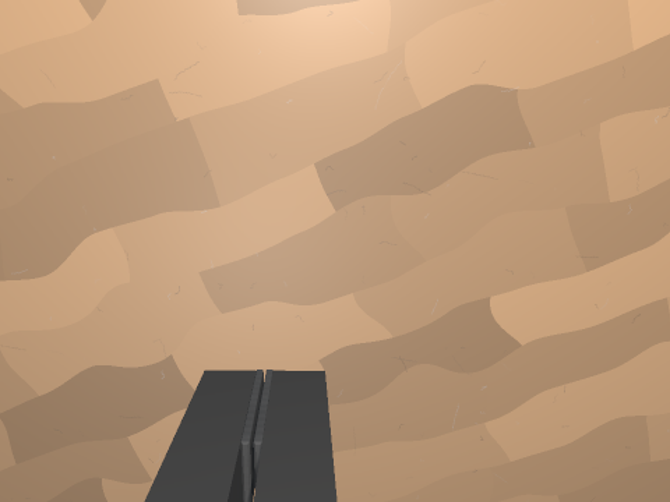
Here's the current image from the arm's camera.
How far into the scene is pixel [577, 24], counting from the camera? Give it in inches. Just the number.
8.7
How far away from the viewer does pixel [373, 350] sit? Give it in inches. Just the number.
9.6
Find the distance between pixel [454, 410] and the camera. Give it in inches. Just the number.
10.1
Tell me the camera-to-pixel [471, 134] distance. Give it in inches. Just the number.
8.9
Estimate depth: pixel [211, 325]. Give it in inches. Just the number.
9.0
